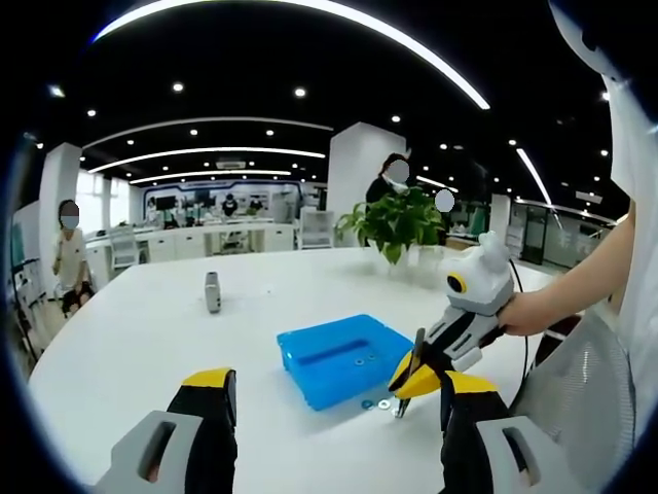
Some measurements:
Query: Point to a loose washer.
Result: (368, 404)
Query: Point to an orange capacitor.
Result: not in this picture
